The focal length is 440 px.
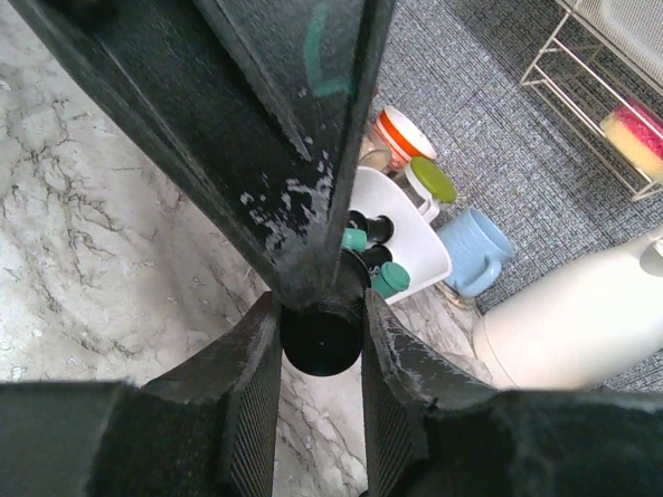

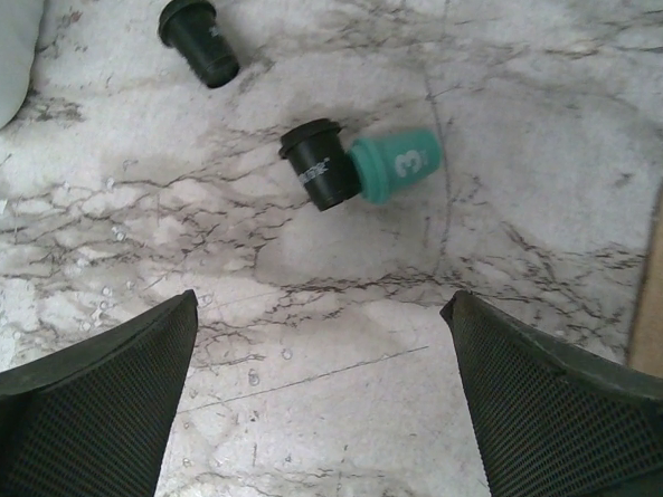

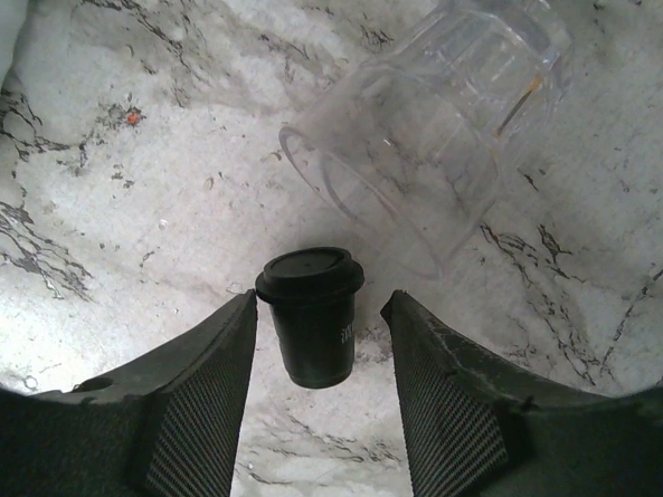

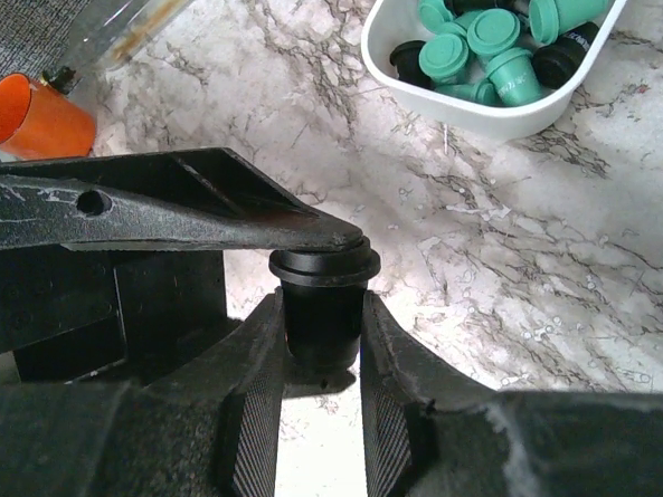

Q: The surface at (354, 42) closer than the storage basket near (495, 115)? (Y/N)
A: N.
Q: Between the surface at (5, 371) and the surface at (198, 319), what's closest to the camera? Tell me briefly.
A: It's the surface at (5, 371).
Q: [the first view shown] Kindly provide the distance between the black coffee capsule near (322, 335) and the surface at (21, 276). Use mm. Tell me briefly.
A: Straight line: 249 mm.
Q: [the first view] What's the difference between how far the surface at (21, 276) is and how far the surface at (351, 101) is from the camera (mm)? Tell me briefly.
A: About 180 mm.
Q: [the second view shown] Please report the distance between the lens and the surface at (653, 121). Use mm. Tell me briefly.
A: Around 248 mm.
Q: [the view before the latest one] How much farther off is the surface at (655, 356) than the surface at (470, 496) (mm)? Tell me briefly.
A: Close to 108 mm.
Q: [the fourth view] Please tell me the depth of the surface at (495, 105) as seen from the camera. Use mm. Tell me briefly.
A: Looks like 330 mm.
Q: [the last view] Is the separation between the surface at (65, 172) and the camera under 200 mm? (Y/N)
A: Y.
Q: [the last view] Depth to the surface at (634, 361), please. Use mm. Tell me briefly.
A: Looks like 277 mm.
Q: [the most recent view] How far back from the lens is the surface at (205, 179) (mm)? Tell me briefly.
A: The depth is 155 mm.
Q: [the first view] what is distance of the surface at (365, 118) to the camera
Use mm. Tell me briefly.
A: Estimated at 90 mm.
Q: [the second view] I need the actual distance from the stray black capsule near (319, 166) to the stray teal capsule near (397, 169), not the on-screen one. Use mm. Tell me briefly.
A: About 39 mm.
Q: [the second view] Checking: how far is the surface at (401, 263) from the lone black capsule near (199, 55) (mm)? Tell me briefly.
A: It comes to 160 mm.
